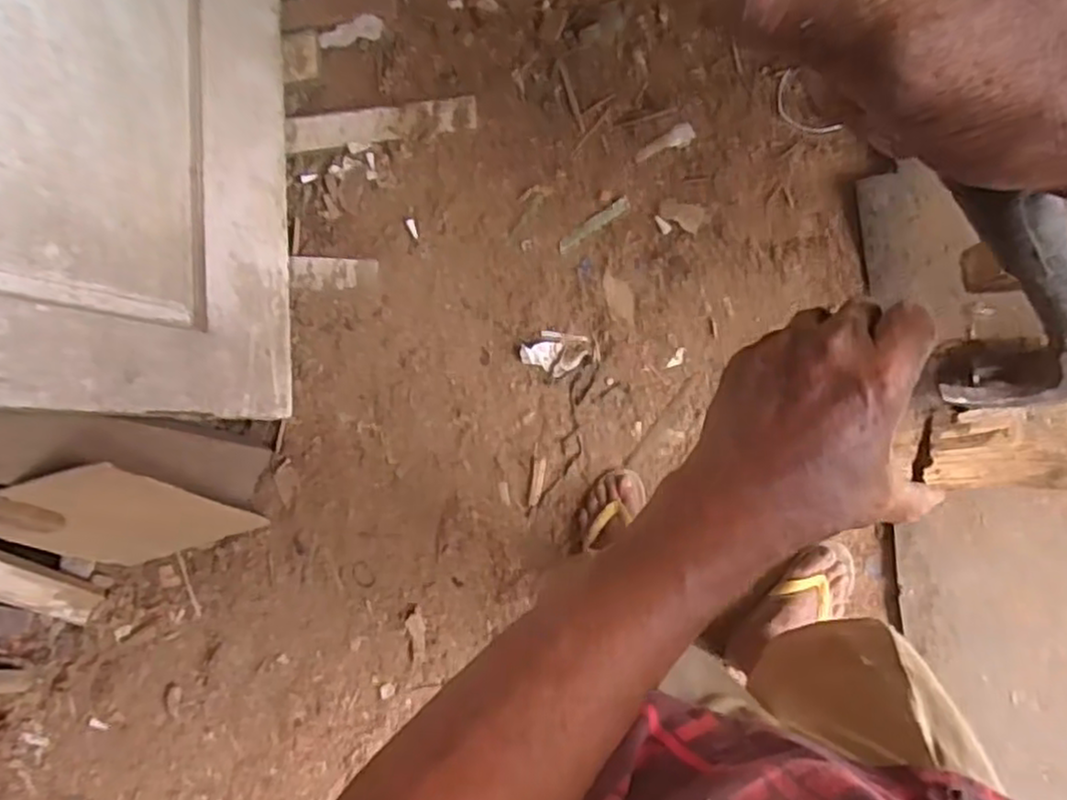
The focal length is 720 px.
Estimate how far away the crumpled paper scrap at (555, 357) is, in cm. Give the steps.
Endpoints: (520, 345), (592, 355)
Actual size ≈ 12.2 cm
Apparent size = √((592 − 520)² + (355 − 345)²) = 73 px
Depth = focal length × actual size / apparent size = 720 × 12.2 / 73 = 120.3 cm
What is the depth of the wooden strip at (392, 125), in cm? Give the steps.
Endpoints: (285, 137), (477, 111)
Actual size ≈ 34.8 cm
Apparent size = √((477 − 285)² + (137 − 111)²) = 194 px
Depth = focal length × actual size / apparent size = 720 × 34.8 / 194 = 129.2 cm
